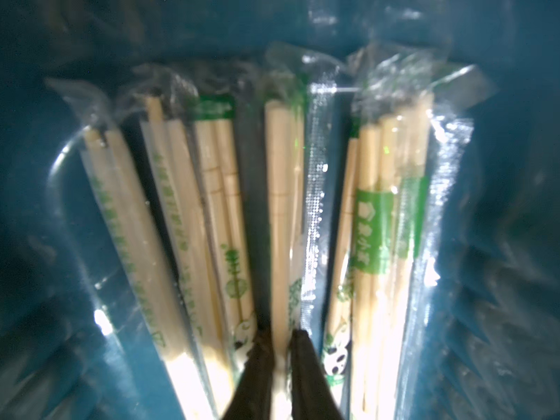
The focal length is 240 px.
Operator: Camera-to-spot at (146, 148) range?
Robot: Roughly 6.6 cm.
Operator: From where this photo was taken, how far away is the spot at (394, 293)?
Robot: Around 8.3 cm.
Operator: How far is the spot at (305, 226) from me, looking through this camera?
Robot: Depth: 7.8 cm.
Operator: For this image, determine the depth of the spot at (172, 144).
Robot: The camera is 6.5 cm from the spot at (172, 144).
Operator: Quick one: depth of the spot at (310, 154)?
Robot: That's 7.0 cm.
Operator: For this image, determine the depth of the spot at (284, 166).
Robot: The depth is 6.8 cm.
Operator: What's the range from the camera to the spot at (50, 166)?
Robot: The depth is 6.4 cm.
